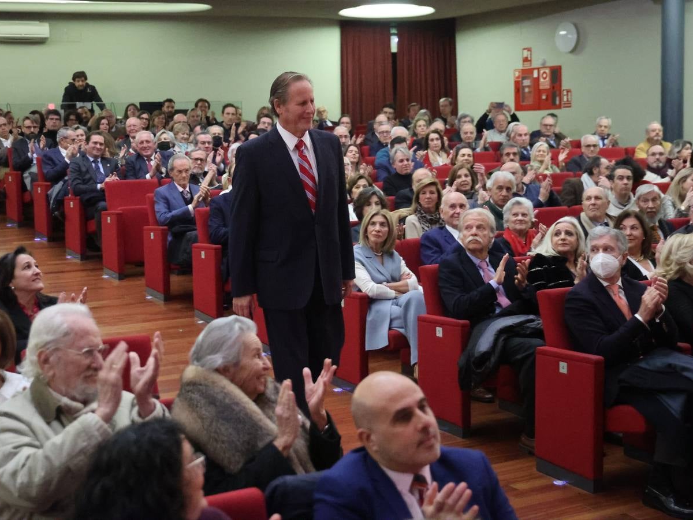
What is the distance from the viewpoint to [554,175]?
8.24 meters

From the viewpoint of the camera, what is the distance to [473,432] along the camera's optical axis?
4.36 m

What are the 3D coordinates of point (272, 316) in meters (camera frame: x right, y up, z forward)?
(-0.25, -0.19, 3.21)

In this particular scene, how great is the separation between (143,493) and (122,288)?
5747mm

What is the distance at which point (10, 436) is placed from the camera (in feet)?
6.78

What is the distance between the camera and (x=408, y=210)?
19.8 ft

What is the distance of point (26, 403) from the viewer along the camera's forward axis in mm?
2153

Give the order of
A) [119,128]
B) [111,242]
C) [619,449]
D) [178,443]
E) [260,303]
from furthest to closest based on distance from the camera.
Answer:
1. [119,128]
2. [111,242]
3. [619,449]
4. [260,303]
5. [178,443]

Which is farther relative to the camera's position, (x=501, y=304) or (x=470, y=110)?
(x=470, y=110)

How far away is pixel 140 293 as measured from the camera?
7.00 metres

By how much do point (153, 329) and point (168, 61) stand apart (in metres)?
9.38

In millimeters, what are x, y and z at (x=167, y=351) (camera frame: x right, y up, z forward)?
(-1029, -525, 5424)

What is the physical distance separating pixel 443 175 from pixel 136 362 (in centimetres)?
654

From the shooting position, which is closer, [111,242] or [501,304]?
[501,304]

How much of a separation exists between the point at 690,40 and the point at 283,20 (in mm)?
6235

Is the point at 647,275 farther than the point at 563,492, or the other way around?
the point at 647,275

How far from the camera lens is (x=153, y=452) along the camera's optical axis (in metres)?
1.57

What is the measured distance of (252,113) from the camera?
15151mm

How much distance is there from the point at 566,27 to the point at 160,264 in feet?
28.1

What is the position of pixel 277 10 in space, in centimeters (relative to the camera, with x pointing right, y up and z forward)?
(-96, 348, 1320)

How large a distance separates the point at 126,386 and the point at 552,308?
67.9 inches

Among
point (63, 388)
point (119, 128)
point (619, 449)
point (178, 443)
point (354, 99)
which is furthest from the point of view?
point (354, 99)

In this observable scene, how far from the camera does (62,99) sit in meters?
13.3
